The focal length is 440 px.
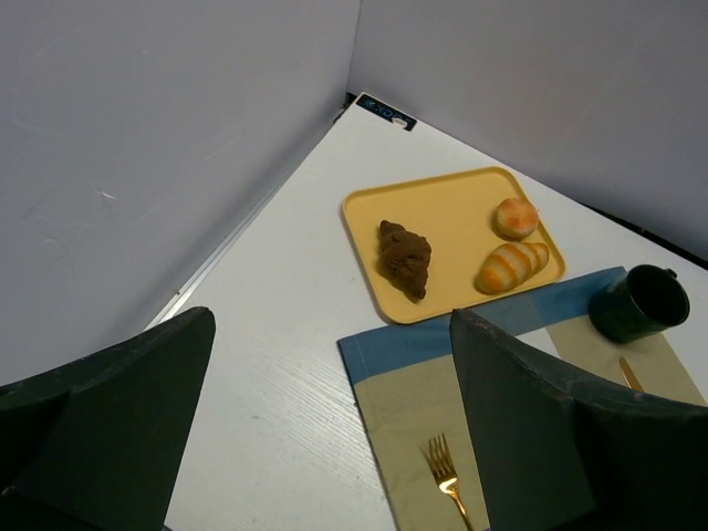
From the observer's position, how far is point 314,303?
0.583 metres

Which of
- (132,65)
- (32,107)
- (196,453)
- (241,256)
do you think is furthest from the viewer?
(241,256)

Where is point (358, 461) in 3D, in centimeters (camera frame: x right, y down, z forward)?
(1.5, 22.1, 49.7)

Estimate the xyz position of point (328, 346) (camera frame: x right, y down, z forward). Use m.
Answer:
(-0.023, 0.099, 0.557)

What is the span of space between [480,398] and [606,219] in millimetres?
744

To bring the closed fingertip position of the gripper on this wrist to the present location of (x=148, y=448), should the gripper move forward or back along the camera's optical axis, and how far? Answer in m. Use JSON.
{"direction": "back", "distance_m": 0.045}

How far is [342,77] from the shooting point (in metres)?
0.742

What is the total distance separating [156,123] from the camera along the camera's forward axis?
397 mm

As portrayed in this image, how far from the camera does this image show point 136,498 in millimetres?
98

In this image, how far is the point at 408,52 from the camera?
26.95 inches

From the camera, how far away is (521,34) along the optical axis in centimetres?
59.3

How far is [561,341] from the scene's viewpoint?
0.605 m

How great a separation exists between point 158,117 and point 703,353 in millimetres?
785

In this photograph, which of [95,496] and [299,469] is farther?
[299,469]

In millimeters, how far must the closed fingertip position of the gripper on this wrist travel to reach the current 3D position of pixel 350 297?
446

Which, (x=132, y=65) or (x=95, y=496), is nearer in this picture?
(x=95, y=496)

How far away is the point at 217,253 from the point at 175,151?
0.199m

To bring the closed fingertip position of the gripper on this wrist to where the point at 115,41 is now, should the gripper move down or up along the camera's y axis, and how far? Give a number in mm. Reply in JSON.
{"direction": "up", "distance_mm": 184}

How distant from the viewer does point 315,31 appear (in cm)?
57.6

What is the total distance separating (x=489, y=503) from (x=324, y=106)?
2.345 feet

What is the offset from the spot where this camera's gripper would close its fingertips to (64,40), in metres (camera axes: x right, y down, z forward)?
(-0.178, -0.167, 0.132)

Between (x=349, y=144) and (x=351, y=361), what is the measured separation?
0.367 m

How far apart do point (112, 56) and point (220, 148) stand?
20.0 cm

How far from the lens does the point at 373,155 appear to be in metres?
0.718

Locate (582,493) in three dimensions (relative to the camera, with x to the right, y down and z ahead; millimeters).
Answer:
(37, 35, 67)

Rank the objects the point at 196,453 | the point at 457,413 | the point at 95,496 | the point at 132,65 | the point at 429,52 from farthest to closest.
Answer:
the point at 429,52 > the point at 457,413 > the point at 196,453 > the point at 132,65 > the point at 95,496
